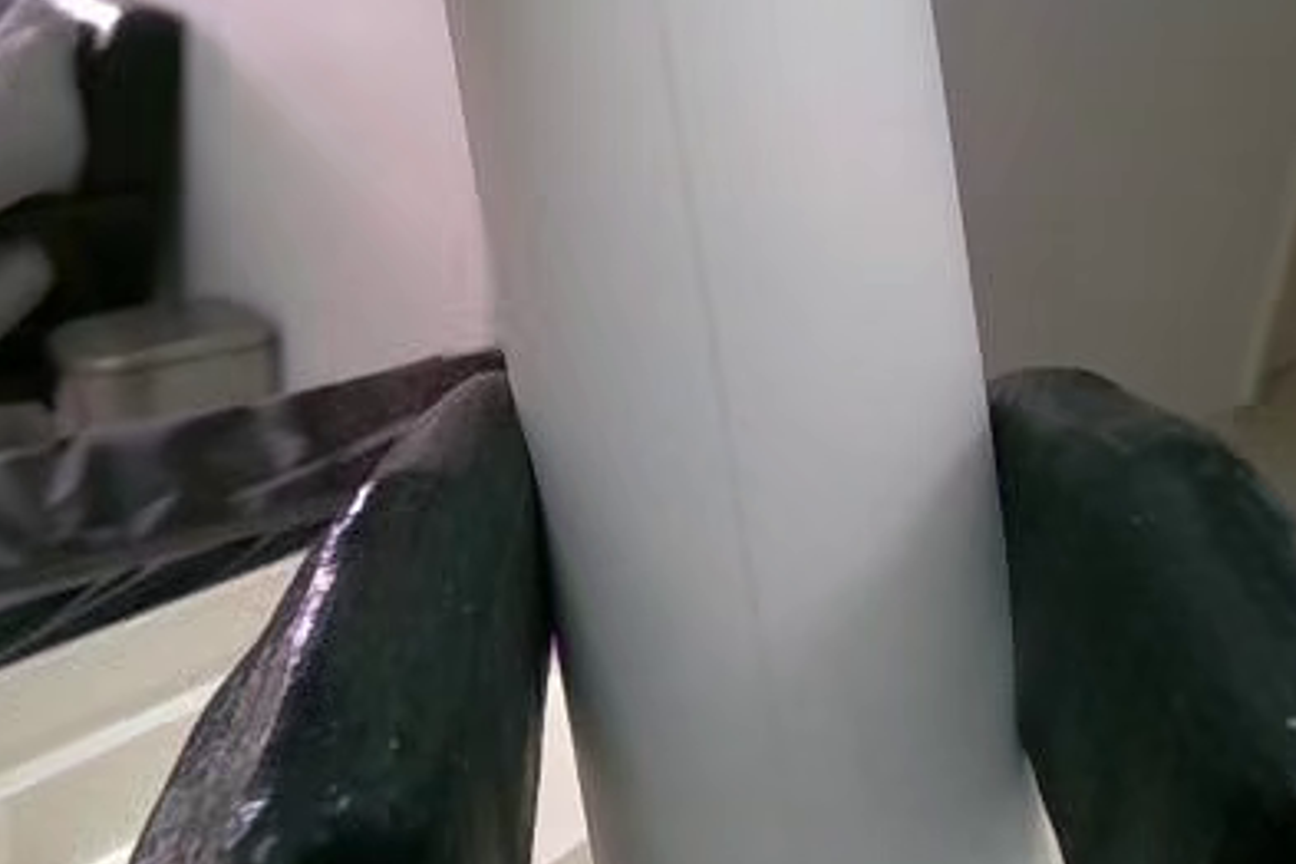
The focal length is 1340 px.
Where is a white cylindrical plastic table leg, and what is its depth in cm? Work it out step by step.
Pixel: (704, 321)
Endpoints: (511, 384), (975, 317)
Span in the image = sqrt((975 - 511)^2 + (384 - 317)^2) = 469 px
Actual span ≈ 3.0 cm
Distance from the camera = focal length * actual span / span in the image = 1340 * 3.0 / 469 = 8.6 cm
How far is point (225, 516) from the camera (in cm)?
51.2
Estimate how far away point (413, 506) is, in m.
0.078
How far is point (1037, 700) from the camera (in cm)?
8.1
